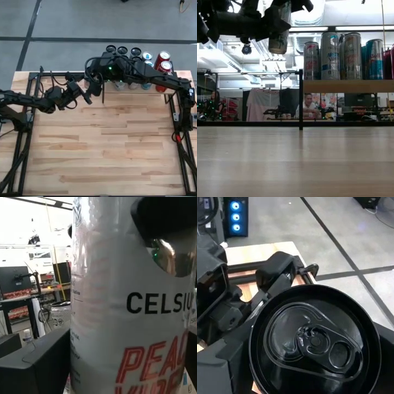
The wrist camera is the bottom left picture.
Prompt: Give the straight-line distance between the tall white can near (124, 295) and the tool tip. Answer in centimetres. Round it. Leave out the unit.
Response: 5

